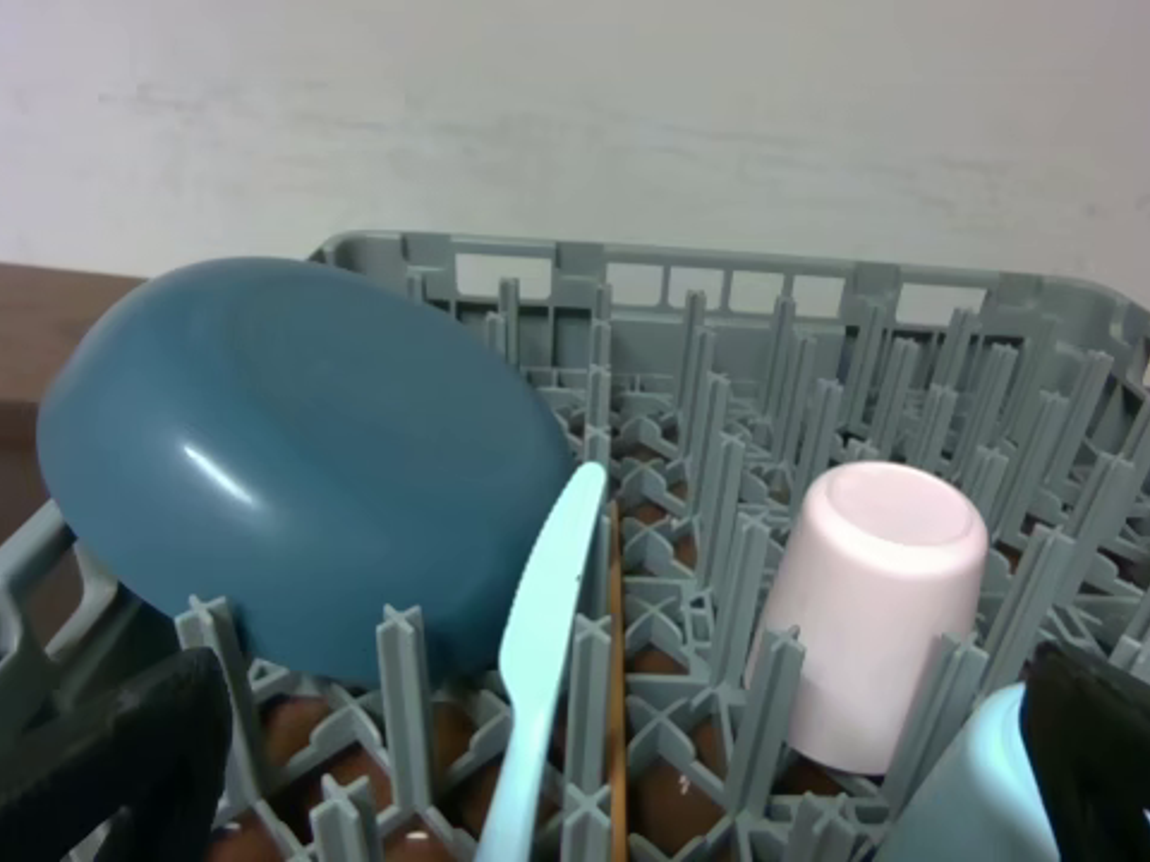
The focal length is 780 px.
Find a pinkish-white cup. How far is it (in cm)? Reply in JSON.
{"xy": [878, 587], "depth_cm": 23.0}
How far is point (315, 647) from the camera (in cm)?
22.8
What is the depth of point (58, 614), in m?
0.313
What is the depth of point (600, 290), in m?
0.479
